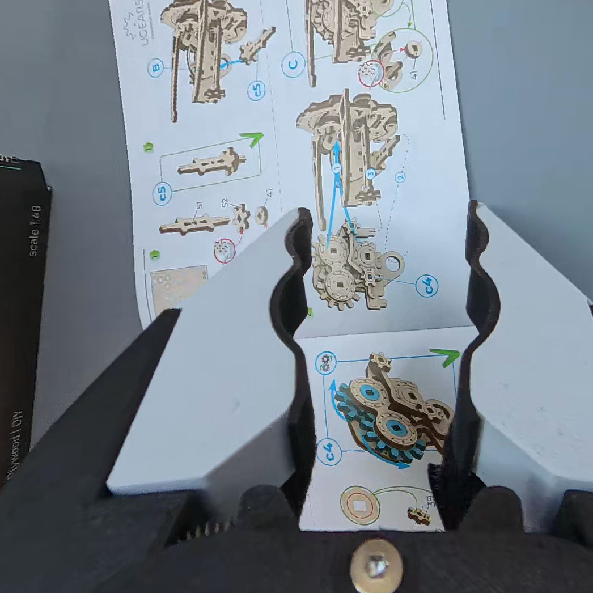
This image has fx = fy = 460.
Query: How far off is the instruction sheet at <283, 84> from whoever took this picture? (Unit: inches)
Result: About 6.8 inches
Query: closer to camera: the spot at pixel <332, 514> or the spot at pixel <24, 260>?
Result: The spot at pixel <332, 514>
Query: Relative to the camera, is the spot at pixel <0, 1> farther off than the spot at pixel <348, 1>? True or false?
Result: True
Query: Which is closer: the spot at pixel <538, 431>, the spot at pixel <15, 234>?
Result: The spot at pixel <538, 431>
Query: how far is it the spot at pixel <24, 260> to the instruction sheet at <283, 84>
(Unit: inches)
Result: About 5.4 inches
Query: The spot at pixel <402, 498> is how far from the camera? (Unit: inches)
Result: About 6.4 inches
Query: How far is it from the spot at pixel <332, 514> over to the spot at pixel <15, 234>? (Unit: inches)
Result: About 6.8 inches
